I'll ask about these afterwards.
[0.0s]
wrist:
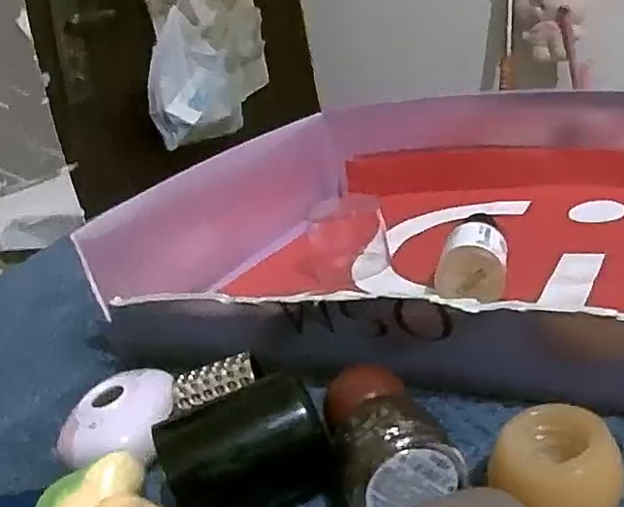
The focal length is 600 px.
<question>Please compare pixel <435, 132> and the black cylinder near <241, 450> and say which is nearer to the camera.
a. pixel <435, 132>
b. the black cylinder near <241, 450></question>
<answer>b</answer>
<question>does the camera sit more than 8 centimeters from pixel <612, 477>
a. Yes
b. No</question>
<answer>a</answer>
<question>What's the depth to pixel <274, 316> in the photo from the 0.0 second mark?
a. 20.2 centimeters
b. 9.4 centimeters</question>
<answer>a</answer>
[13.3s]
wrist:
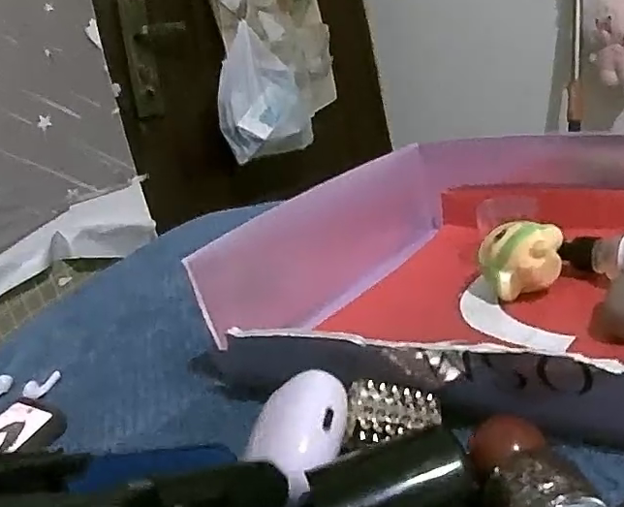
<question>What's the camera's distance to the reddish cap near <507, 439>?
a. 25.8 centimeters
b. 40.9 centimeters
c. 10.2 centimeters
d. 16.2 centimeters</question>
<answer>d</answer>
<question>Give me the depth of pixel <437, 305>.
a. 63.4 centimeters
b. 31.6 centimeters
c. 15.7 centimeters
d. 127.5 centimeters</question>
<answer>b</answer>
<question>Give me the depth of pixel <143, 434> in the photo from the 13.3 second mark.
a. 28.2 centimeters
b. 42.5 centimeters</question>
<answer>a</answer>
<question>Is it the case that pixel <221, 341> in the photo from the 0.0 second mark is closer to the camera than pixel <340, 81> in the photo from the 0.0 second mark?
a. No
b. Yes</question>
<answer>b</answer>
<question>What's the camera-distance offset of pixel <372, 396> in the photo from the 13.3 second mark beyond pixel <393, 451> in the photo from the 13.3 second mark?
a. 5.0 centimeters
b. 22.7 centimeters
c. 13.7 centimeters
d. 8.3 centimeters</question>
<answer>a</answer>
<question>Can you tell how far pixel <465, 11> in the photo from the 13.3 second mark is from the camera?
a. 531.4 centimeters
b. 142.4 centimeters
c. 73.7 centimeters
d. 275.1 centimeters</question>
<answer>b</answer>
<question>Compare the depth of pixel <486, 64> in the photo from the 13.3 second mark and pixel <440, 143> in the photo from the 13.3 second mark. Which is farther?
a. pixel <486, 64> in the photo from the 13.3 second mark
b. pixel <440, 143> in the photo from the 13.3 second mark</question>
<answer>a</answer>
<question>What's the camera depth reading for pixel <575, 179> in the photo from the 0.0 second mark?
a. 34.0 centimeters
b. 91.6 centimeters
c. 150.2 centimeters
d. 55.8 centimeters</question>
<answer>a</answer>
